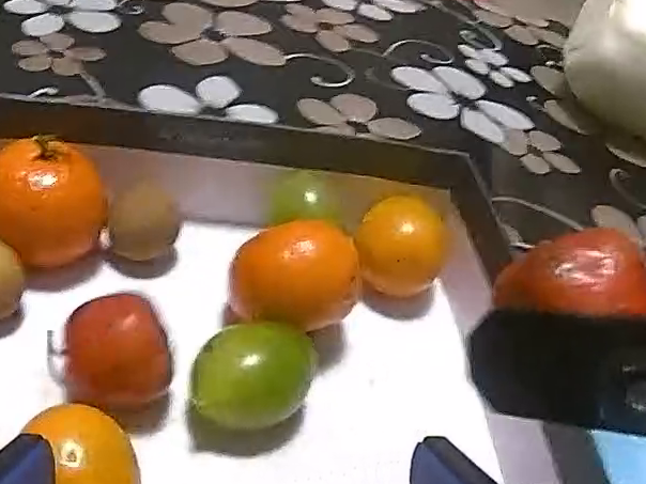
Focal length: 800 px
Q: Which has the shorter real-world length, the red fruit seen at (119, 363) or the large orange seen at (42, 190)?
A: red fruit
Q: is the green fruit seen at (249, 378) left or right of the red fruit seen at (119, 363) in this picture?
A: right
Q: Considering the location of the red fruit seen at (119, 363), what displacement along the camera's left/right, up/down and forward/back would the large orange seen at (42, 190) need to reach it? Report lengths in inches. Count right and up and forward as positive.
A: [1.1, -1.9, -1.4]
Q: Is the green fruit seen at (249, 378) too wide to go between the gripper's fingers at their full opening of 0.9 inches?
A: yes
